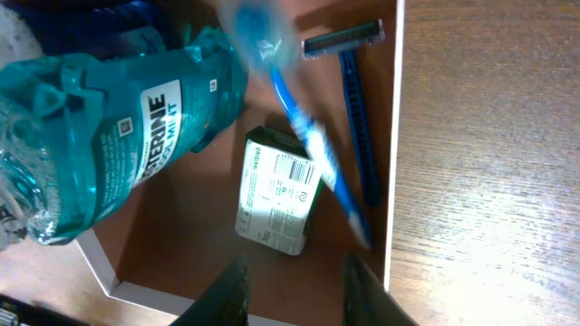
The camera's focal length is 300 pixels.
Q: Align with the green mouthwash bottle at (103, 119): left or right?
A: left
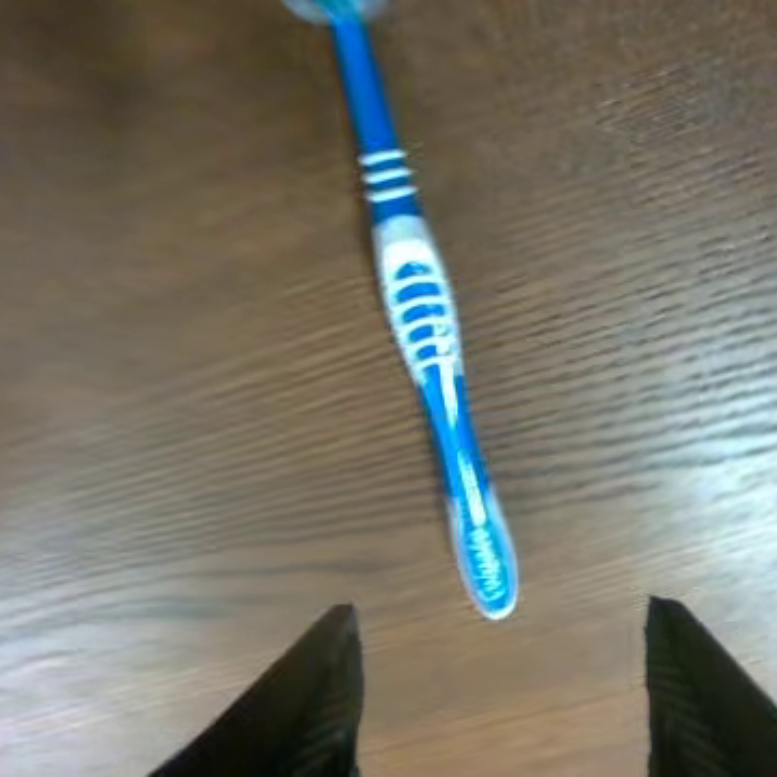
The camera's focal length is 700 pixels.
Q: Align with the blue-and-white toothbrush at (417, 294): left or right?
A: left
